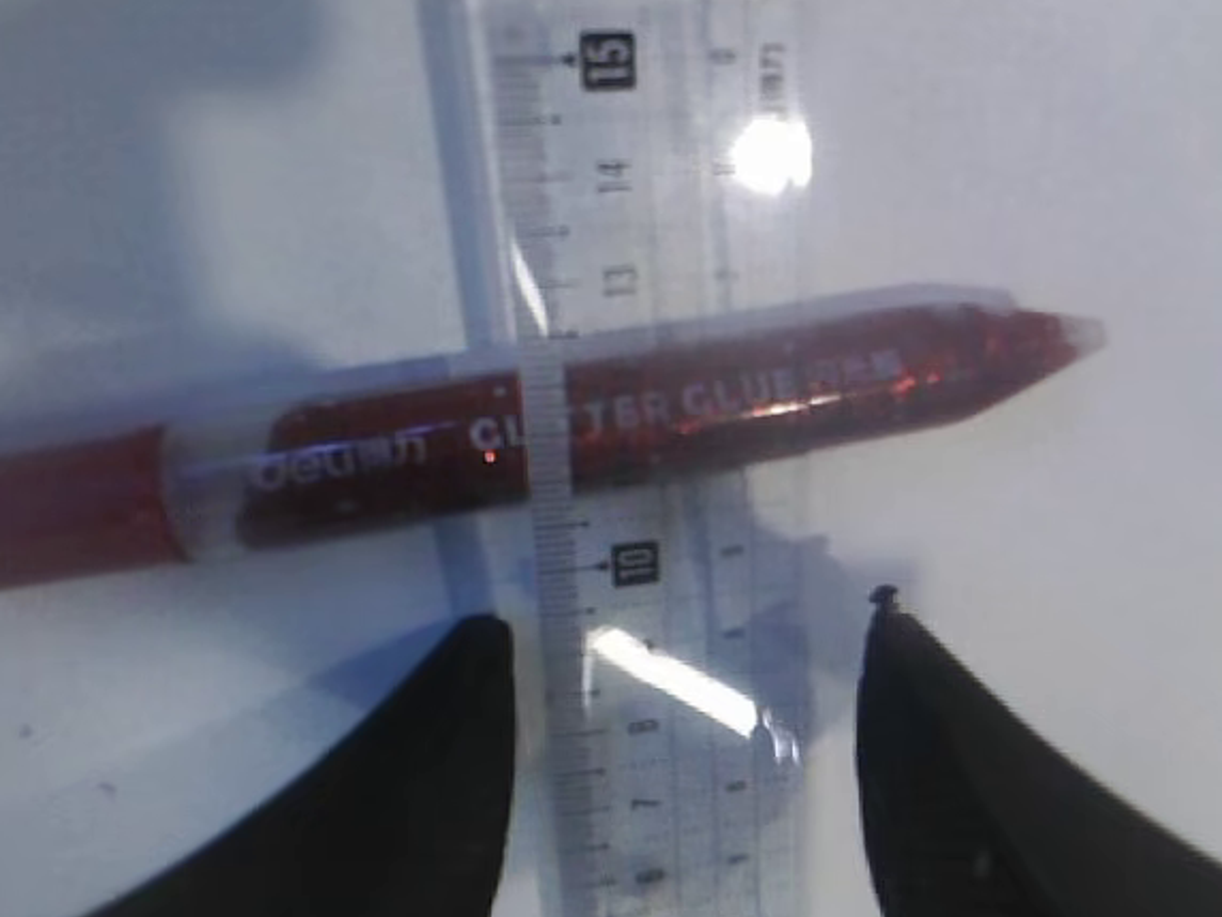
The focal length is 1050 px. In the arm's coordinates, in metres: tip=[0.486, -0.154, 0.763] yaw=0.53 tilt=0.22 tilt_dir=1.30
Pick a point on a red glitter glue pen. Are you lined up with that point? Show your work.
Red glitter glue pen: at (603, 424)
Going straight down, the gripper lands at: (687, 690)
Error right in the picture ≈ -0.010 m
Error up in the picture ≈ 0.032 m
Picture right, in the arm's axes = (cos(yaw), sin(yaw)) = (cos(0.53), sin(0.53)) = (0.863, 0.506)
Picture up, in the arm's axes = (-sin(yaw), cos(yaw)) = (-0.506, 0.863)
Move = error right · picture right + error up · picture up = -0.010 · (0.863, 0.506) + 0.032 · (-0.506, 0.863) = (-0.025, 0.023) m
Target = tip + move = (0.486, -0.154) + (-0.025, 0.023) = (0.461, -0.131) m
Distance to move = √((-0.025)² + 0.023²) = 0.034 m
Lined up (within 0.02 m)? 0.034 ≥ 0.02, so no
